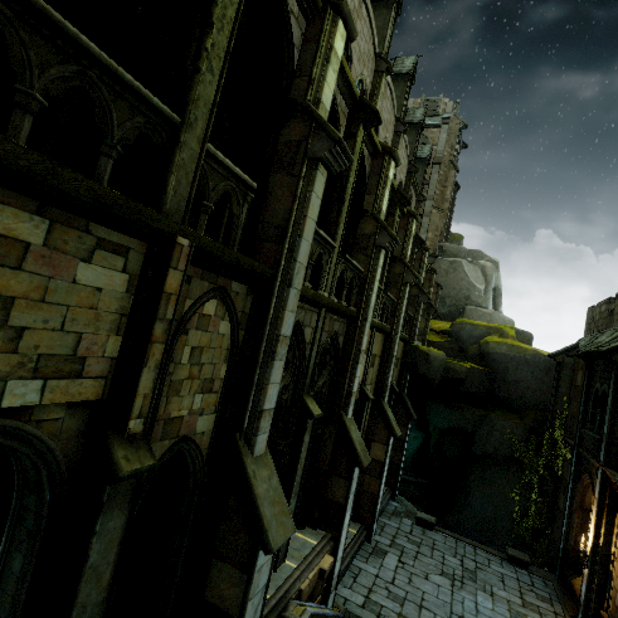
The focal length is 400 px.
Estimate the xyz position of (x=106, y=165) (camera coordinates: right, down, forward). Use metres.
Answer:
(-2.11, -1.50, 3.93)

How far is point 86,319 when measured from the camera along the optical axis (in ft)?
13.2

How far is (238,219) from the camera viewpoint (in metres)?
6.39

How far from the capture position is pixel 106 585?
462 cm

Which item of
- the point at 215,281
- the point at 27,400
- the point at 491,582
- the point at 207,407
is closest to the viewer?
the point at 27,400

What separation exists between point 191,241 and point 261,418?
11.5 ft

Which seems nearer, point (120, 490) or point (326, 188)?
point (120, 490)

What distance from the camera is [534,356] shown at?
26334mm

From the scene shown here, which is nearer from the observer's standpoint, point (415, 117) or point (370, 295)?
point (370, 295)

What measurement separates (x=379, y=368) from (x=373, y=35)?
15898 mm

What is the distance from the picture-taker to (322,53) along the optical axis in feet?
24.6

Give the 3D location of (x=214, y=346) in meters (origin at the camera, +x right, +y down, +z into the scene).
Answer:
(-1.52, 0.58, 6.34)

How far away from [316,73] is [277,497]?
7.79m

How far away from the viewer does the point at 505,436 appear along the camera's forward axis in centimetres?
2529

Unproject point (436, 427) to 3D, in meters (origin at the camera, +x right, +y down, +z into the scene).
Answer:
(8.44, 7.86, 28.69)

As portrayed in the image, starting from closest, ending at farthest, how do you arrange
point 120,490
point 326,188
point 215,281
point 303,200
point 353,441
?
1. point 120,490
2. point 215,281
3. point 303,200
4. point 326,188
5. point 353,441

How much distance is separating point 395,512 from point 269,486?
1681 centimetres

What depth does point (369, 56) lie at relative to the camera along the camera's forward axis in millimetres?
19197

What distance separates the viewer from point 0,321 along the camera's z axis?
10.6 ft

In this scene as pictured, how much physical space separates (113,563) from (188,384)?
7.31 ft

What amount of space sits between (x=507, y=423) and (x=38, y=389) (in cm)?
2679

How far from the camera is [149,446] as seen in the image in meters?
4.82
